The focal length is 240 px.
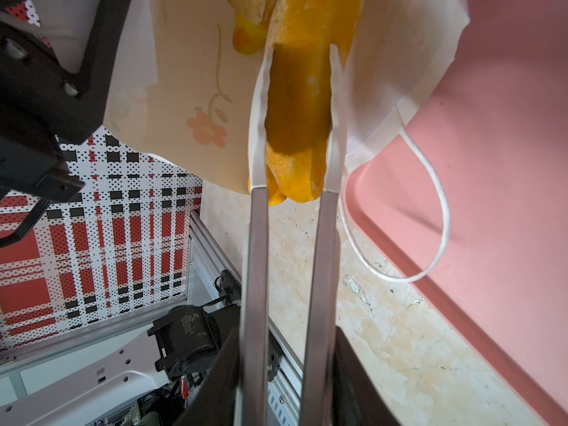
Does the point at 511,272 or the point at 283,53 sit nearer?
the point at 283,53

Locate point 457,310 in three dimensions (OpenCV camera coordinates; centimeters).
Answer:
(13.0, 6.9, 18.2)

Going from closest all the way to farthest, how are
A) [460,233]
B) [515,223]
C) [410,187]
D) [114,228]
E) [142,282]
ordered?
[515,223]
[460,233]
[410,187]
[114,228]
[142,282]

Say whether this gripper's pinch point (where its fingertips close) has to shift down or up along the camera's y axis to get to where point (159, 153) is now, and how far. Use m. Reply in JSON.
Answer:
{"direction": "up", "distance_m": 0.090}

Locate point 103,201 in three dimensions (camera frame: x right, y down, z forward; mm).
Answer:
(-382, -23, 499)

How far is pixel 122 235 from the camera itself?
1.817 ft

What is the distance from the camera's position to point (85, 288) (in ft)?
1.826

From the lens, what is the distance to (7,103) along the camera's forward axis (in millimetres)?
106

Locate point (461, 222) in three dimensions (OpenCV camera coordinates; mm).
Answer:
(129, 6, 175)

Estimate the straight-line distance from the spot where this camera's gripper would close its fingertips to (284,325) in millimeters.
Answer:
289

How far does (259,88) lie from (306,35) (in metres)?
0.036

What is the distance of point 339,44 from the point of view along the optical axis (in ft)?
0.382

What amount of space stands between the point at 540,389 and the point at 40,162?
30.3 cm

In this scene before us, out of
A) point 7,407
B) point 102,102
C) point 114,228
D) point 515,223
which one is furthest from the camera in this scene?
point 114,228

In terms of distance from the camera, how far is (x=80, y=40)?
0.119 m

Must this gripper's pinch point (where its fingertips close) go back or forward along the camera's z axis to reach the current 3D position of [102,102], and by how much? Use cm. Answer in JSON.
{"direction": "forward", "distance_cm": 3.4}

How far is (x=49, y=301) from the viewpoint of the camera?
20.53 inches

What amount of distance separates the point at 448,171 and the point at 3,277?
729 millimetres

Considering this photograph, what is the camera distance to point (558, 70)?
132 mm

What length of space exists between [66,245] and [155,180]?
0.705ft

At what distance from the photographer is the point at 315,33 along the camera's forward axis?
11.2cm

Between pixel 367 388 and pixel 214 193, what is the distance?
48.4cm

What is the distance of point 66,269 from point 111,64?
0.576 meters

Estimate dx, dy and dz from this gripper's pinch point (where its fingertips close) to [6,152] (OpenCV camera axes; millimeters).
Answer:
(-112, -72, 1)

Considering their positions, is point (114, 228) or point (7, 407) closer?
point (7, 407)

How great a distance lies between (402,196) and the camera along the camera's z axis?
20.5 centimetres

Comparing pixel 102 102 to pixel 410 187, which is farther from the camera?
pixel 410 187
